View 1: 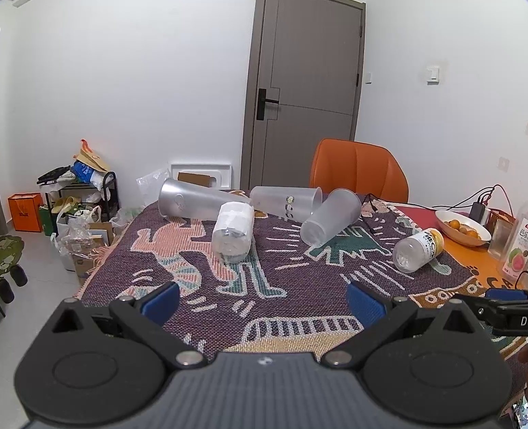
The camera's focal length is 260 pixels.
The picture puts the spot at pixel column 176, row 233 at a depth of 18.0 inches.
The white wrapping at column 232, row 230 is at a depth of 14.6 inches.
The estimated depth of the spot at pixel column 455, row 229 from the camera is 22.4 inches.
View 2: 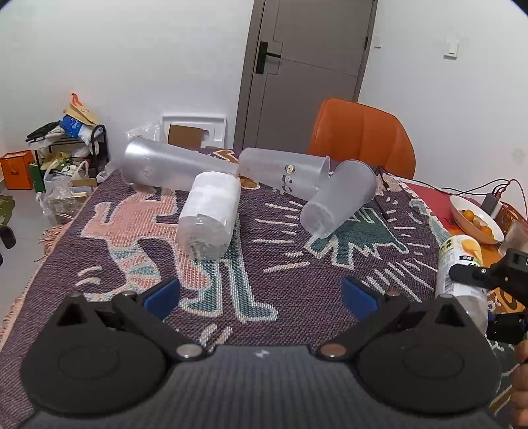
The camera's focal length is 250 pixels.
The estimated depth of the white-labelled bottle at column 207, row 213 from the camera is 9.6 inches.
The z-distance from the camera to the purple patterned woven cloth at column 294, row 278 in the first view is 14.4 inches.
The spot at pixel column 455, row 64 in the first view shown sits 30.8 inches from the camera.
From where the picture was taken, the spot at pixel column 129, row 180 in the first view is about 68.2 inches away.
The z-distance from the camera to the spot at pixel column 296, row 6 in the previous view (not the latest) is 55.0 inches.
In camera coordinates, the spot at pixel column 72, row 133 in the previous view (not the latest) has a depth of 58.9 inches.
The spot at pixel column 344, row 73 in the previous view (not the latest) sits 64.9 inches from the camera.
